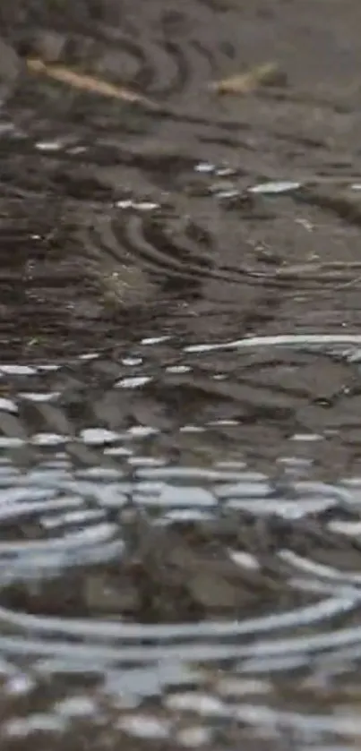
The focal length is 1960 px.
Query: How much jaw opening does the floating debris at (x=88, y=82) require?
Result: 0.006 m
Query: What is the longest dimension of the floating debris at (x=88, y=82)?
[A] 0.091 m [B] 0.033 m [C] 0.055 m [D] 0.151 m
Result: [C]
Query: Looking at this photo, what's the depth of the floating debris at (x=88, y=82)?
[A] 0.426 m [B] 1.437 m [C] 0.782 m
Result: [C]
